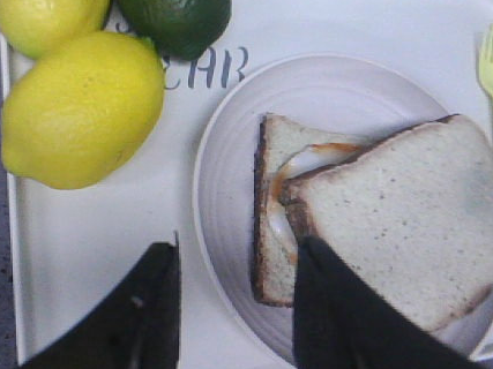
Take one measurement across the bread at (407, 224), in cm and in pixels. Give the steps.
Physical size ≈ 10.0 cm
Opposite edges: (374, 146), (449, 320)
Size in pixels = √((449 − 374)² + (320 − 146)²) = 189 px
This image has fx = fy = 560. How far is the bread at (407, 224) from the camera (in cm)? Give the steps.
Depth = focal length × physical size / size in pixels = 560 × 10.0 / 189 = 29.6 cm
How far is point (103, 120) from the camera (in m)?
0.252
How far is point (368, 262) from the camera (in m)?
0.279
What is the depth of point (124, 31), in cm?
32.1
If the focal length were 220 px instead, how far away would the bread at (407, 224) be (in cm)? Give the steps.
Depth = focal length × physical size / size in pixels = 220 × 10.0 / 189 = 11.6 cm
